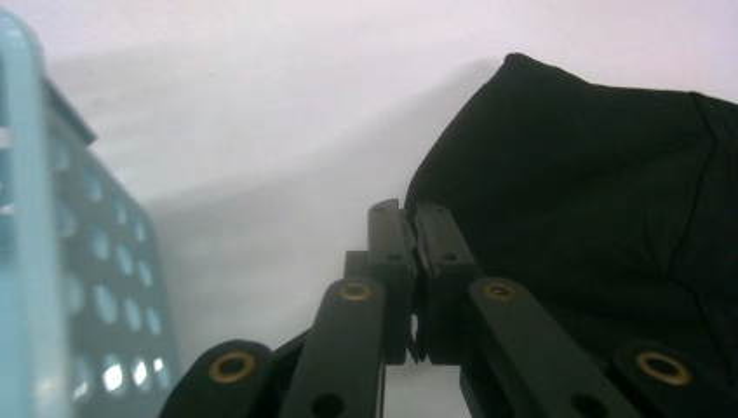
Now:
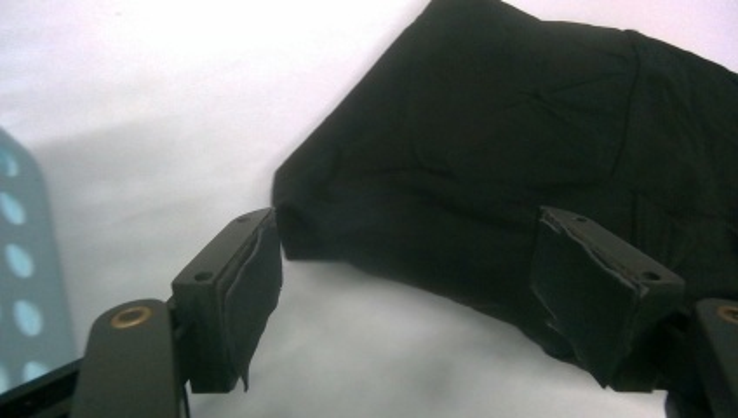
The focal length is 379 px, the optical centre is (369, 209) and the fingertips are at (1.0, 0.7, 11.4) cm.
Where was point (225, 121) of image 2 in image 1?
[308, 180]
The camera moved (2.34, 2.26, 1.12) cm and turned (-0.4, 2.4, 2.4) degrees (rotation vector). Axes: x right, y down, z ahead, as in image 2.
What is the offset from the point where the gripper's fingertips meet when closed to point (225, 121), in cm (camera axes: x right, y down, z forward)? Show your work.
Match in image 1: (308, 180)
Lens distortion: small
With the camera's turn undone = (308, 180) rotated by (0.4, -2.4, -2.4) degrees = (290, 180)
Disparity in x = 290 - 225 = 65 px
Pixels from centre = 290 - 369 = -79 px
Depth = (focal length · move right - pixels from centre · move ahead) / disparity = (379 · 2.34 - (-79) · 1.12) / 65 = (886.86 - (-88.48)) / 65 = 975.34 / 65 = 15.0 cm
Right of the camera = (x - centre x) · depth / focal length = (225 - 369) · 15.0 / 379 = -5.7 cm
Down from the camera = (y - centre y) · depth / focal length = (121 - 209) · 15.0 / 379 = -3.5 cm
From the fingertips = (right, down, depth) - fingertips = (-5.7, -3.5, 15.0) - (1.0, 0.7, 11.4) = (-6.7, -4.2, 3.6) cm
Between the fingers? no
